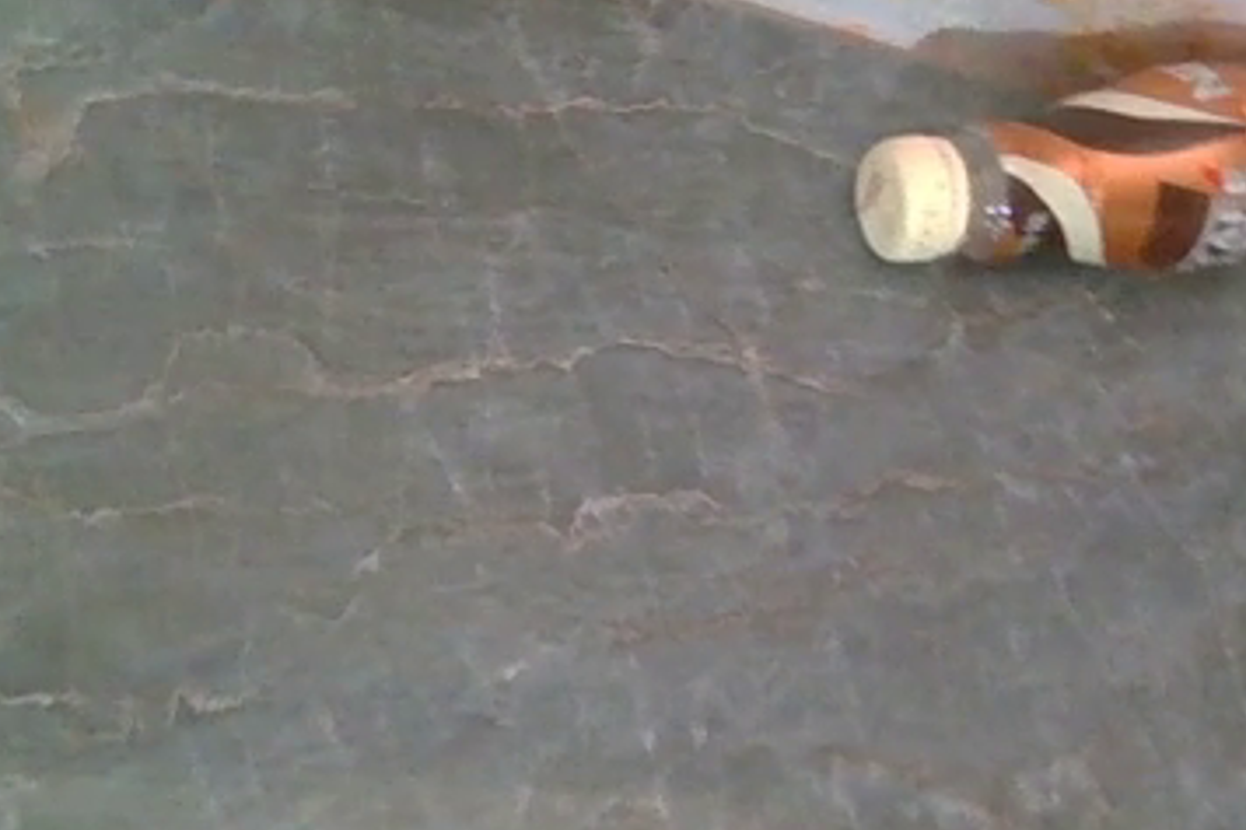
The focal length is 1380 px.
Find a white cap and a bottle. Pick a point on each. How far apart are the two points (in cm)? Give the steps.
White cap: pixel (915, 190), depth ~ 35.5 cm
Bottle: pixel (1184, 166), depth ~ 37.3 cm
Offset in the image plane ~ 7.6 cm
Depth offset = 37.3 - 35.5 = 1.8 cm
Total distance = sqrt(offset in the image plane**2 + depth offset**2) = sqrt(7.6**2 + 1.8**2) = 7.8 cm
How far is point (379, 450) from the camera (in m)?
0.301
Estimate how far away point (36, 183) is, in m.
0.284
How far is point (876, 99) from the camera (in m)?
0.398
